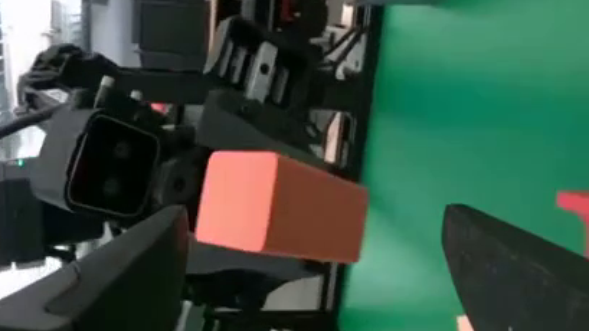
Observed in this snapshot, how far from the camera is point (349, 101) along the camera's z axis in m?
0.627

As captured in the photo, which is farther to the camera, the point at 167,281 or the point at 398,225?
the point at 398,225

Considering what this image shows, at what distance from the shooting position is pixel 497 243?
8.6 cm

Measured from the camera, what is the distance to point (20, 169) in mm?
262

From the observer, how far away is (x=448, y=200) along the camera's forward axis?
1.420 ft

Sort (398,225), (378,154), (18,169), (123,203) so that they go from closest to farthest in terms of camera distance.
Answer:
(123,203) → (18,169) → (398,225) → (378,154)

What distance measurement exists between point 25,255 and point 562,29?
35.8cm

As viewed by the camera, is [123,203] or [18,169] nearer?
[123,203]

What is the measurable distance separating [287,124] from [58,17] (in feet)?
14.620

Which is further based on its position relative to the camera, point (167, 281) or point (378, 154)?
point (378, 154)

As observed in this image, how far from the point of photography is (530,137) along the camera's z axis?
329mm

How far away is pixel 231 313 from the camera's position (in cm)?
27.1

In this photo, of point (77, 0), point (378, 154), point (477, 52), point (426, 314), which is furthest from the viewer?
point (77, 0)

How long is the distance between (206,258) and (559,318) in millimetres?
169

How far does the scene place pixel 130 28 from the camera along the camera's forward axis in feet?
13.233

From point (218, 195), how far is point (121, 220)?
0.102 metres

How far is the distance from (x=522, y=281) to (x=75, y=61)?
54.6 centimetres

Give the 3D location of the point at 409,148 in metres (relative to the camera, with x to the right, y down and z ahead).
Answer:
(0.123, -0.018, 0.511)

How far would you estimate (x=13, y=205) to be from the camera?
256mm

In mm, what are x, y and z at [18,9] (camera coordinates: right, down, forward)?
(-2337, -1316, 3720)

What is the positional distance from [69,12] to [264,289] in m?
4.406

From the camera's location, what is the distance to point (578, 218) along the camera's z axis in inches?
11.34

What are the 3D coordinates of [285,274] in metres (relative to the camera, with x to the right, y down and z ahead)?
(-0.005, 0.054, 0.237)
